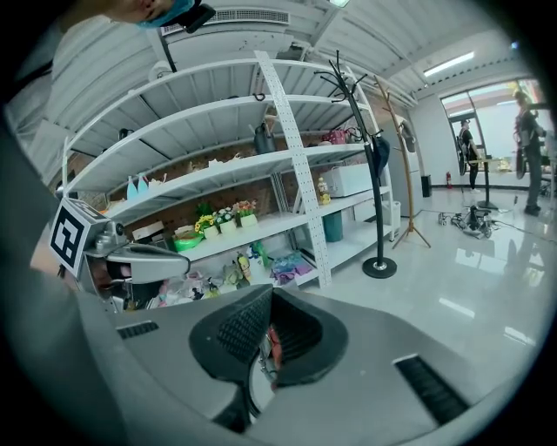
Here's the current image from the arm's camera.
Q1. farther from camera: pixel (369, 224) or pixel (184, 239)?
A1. pixel (369, 224)

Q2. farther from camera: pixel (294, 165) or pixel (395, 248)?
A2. pixel (395, 248)

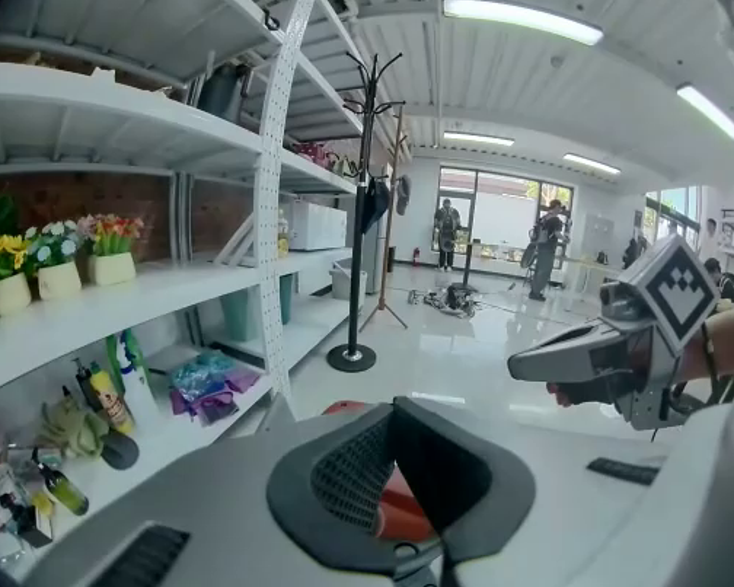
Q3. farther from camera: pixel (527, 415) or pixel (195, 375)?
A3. pixel (527, 415)

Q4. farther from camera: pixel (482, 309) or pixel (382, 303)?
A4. pixel (482, 309)

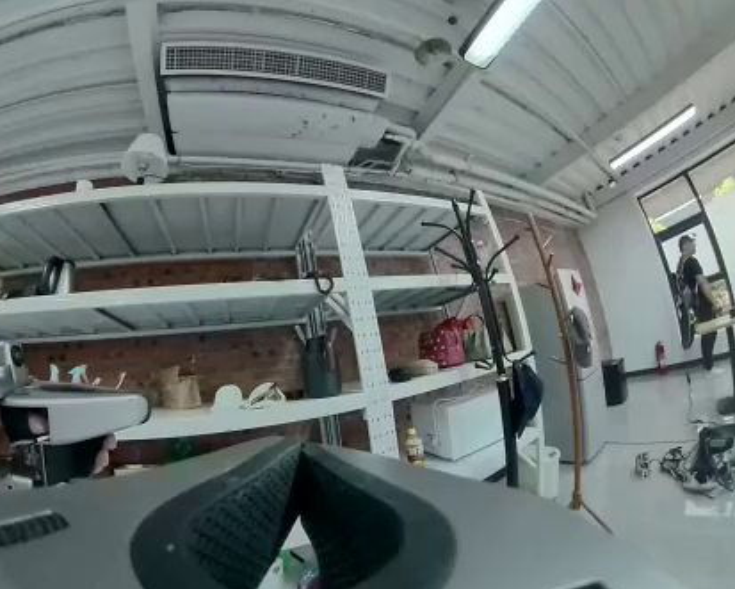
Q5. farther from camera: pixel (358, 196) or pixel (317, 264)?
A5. pixel (317, 264)

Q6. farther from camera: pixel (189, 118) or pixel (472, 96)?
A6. pixel (472, 96)

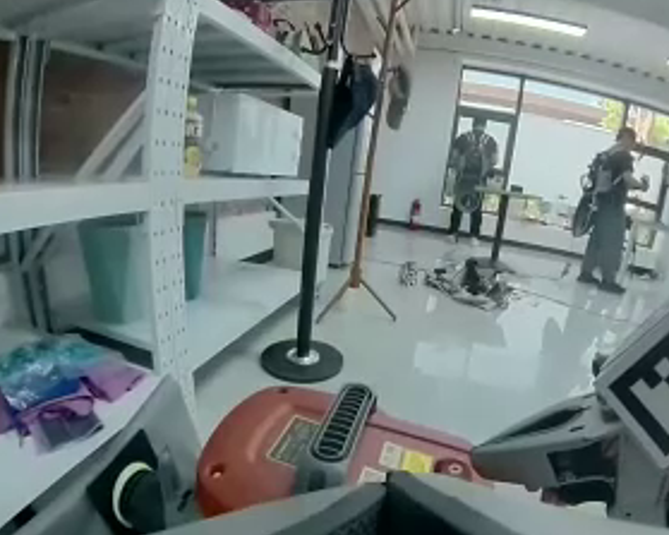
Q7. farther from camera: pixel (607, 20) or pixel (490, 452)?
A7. pixel (607, 20)

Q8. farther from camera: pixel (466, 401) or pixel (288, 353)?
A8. pixel (288, 353)

